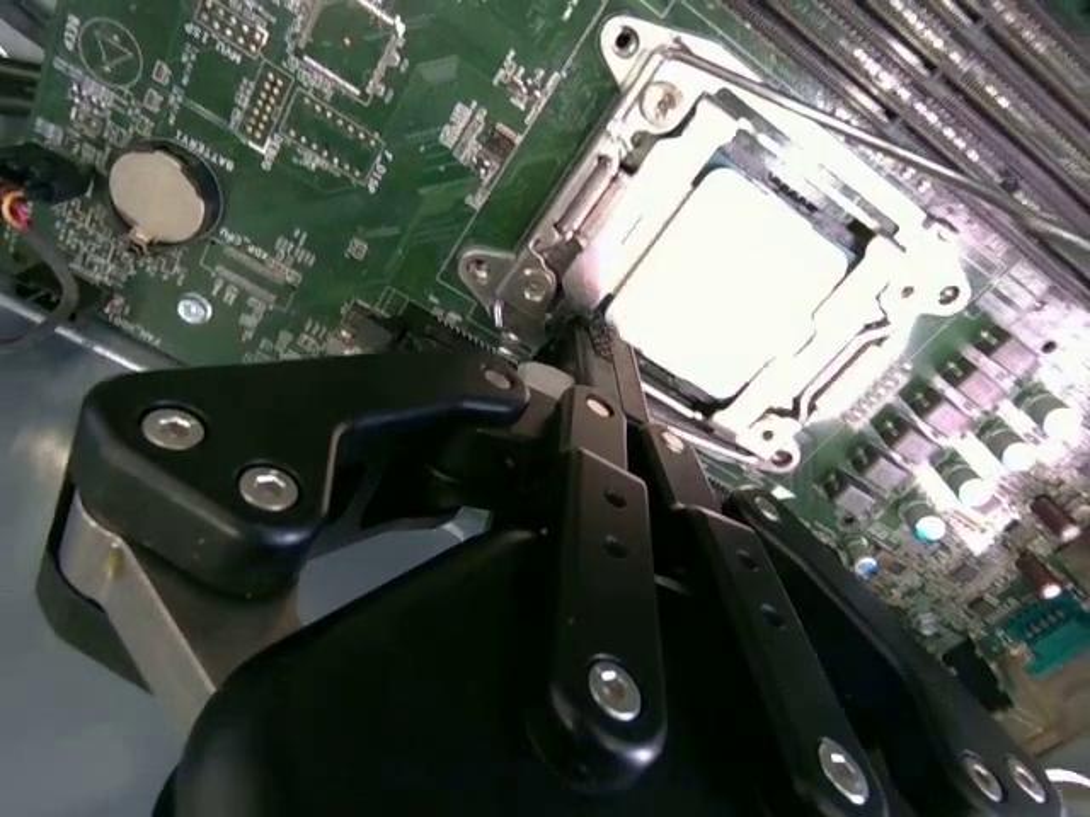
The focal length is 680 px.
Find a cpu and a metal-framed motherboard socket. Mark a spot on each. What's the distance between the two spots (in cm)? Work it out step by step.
Cpu: pixel (724, 262), depth ≈ 14.7 cm
Metal-framed motherboard socket: pixel (588, 205), depth ≈ 14.3 cm
Gap across the image ≈ 3.2 cm
Depth gap = 14.7 - 14.3 = 0.4 cm
Total distance = sqrt(gap across the image^2 + depth gap^2) = sqrt(3.2^2 + 0.4^2) = 3.2 cm
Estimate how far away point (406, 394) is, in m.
0.099
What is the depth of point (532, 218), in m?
0.151
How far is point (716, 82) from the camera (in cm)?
13.3
